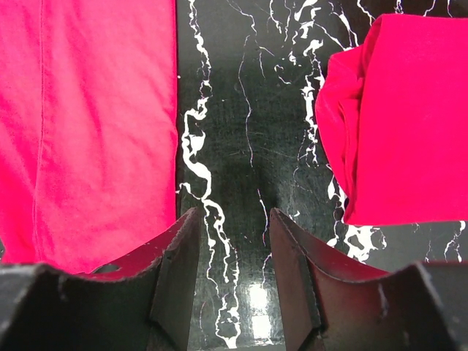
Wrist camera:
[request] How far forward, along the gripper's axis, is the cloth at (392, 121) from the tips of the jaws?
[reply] Still 0.118 m.
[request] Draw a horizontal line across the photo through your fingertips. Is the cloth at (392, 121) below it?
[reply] No.
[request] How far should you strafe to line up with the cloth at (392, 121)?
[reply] Best guess: 0.139 m right.
